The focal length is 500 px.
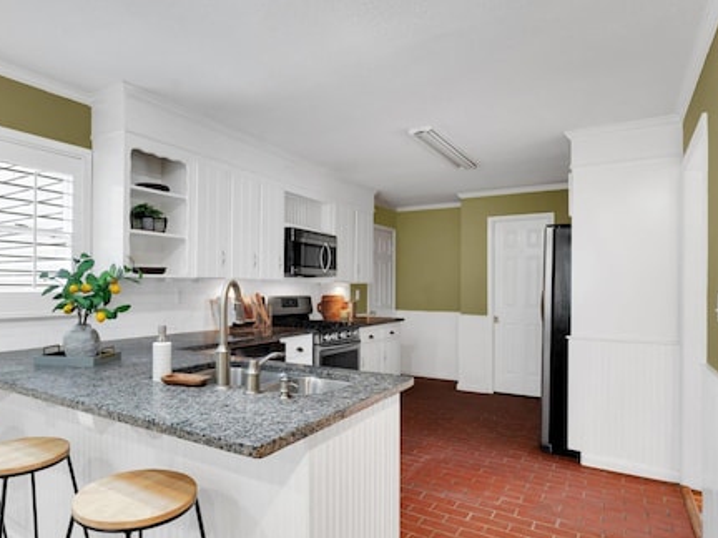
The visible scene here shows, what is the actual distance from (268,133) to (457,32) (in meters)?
1.87

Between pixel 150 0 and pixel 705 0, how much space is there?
91.0 inches

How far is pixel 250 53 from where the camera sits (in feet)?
8.43

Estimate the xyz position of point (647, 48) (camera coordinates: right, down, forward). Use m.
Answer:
(1.41, -1.09, 2.74)

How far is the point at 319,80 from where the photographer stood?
9.68 ft

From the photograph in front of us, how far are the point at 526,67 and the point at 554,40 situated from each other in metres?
0.29

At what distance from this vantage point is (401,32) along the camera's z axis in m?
2.43

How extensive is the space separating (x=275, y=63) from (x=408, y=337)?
5153mm

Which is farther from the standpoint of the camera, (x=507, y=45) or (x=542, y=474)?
(x=542, y=474)

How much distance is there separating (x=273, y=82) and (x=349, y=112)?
2.30ft

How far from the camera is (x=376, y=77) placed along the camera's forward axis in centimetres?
293

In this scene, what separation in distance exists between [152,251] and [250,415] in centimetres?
240

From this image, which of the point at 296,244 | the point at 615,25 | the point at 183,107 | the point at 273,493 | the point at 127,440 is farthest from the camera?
the point at 296,244

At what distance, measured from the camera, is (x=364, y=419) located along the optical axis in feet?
5.65

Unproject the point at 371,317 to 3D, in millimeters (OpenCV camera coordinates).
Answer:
(120, 597, 6045)

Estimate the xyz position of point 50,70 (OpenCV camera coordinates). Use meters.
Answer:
(-1.74, -1.12, 2.64)

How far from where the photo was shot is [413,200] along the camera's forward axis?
6.86 meters

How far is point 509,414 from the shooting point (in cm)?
534

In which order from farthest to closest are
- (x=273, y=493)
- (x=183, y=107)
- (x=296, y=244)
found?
(x=296, y=244) → (x=183, y=107) → (x=273, y=493)

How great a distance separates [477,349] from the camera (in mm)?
6466

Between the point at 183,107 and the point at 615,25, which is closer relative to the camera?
the point at 615,25

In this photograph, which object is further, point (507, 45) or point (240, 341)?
point (240, 341)

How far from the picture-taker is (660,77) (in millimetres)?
3086
